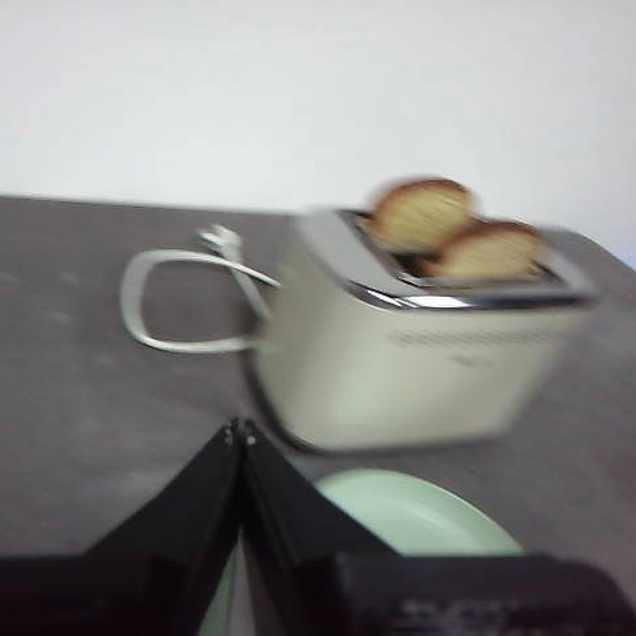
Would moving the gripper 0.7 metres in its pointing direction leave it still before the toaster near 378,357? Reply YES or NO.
NO.
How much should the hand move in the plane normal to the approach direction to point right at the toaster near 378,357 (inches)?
Right: 4.1 inches and down: 4.4 inches.
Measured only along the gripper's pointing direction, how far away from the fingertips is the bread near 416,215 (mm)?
About 391 millimetres.
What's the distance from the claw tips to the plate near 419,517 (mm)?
About 399 millimetres.
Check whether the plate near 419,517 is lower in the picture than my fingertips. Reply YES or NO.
YES.
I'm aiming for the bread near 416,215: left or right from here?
Right.
